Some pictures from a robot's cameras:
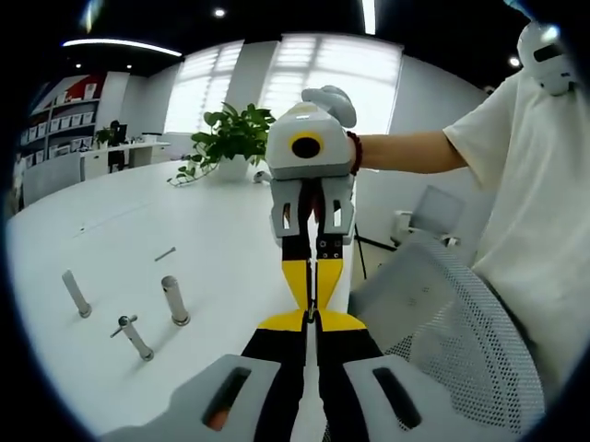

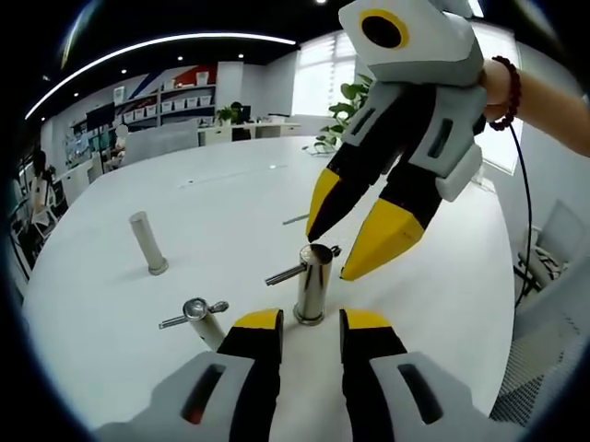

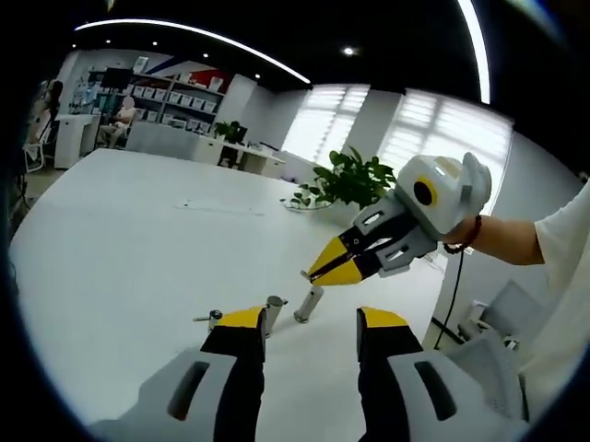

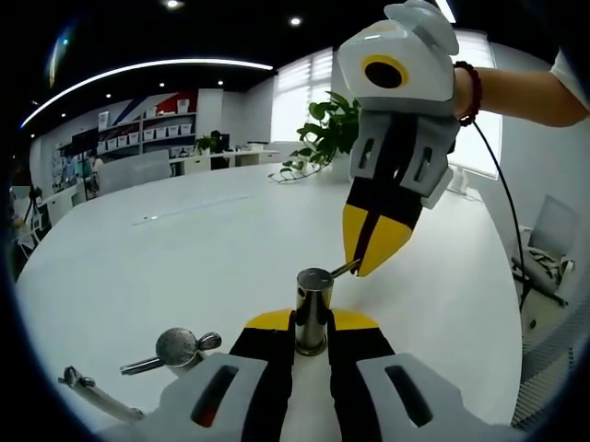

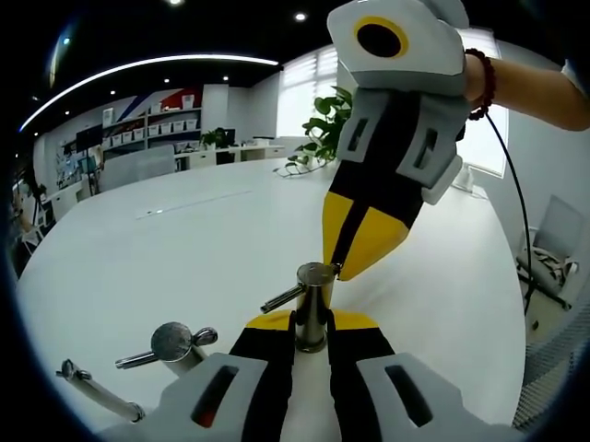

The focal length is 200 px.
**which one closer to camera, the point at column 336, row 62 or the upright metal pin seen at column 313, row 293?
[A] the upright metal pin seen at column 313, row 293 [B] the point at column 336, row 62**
A

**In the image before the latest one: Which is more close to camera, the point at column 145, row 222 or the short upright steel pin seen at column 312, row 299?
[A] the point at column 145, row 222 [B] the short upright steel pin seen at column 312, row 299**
B

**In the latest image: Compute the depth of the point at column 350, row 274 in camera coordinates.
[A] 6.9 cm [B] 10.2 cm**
B

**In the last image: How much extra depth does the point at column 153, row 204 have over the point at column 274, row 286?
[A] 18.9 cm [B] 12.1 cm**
A

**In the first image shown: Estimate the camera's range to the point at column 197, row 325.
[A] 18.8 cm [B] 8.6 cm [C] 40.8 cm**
A

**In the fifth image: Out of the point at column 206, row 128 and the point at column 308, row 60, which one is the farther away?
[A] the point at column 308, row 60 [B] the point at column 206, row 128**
B

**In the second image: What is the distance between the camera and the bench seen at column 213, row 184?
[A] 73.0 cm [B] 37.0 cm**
B

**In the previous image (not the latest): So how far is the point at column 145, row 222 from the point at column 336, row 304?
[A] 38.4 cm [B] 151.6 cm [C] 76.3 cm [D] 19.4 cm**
A

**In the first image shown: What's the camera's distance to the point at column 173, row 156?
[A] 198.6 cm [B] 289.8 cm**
B

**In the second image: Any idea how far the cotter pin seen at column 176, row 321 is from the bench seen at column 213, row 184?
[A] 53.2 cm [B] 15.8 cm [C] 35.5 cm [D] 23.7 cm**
C

